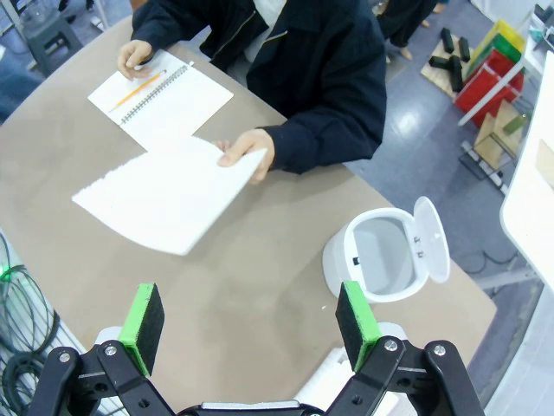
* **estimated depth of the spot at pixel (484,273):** 153.8 centimetres
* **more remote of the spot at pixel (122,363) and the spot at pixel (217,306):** the spot at pixel (217,306)
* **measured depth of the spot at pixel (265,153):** 46.7 centimetres
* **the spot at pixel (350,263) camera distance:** 41.9 centimetres
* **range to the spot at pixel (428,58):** 193.8 centimetres
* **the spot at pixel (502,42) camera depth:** 150.2 centimetres
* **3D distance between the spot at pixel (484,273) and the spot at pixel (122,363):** 194.3 centimetres
